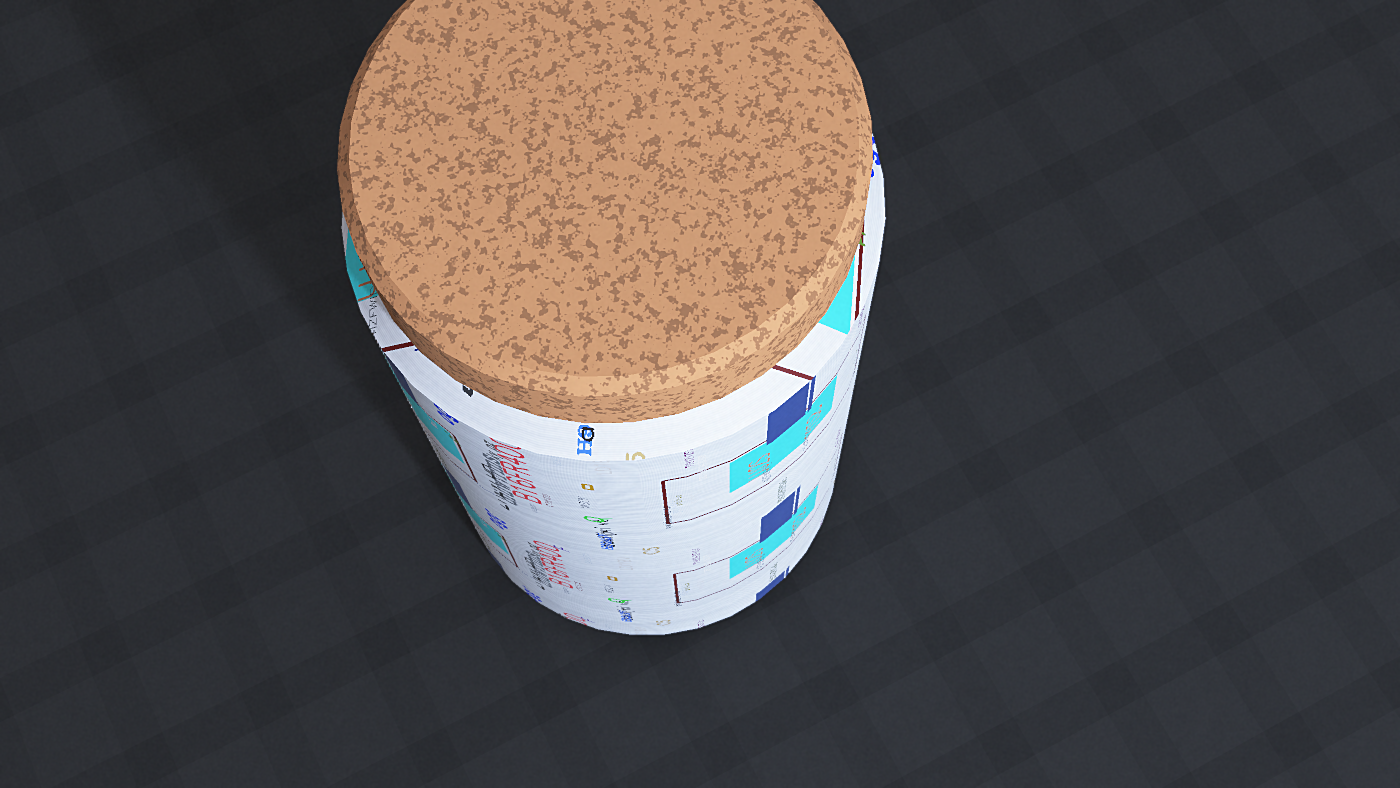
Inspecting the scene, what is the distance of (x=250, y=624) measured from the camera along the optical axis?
0.36m

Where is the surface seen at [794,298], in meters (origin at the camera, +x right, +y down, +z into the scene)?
(0.012, -0.012, 0.226)

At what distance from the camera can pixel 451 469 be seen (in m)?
0.29

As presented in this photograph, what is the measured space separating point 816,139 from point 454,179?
0.161ft

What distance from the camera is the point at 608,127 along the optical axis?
234 millimetres

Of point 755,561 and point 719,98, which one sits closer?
point 719,98

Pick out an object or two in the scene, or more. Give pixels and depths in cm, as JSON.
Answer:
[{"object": "jar", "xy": [620, 282], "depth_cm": 22.7}]

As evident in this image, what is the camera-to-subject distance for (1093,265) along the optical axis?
38.4 centimetres

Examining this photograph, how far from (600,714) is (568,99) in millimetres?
158

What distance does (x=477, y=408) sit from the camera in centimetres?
24.0

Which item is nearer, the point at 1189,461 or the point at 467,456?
the point at 467,456

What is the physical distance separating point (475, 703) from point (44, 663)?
0.09 metres

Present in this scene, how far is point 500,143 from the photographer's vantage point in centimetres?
23.4

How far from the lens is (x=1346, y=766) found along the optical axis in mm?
347

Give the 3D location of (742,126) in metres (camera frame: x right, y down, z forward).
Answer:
(0.006, -0.036, 0.234)

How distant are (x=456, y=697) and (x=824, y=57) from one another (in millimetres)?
173

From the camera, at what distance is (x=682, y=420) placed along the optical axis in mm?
238
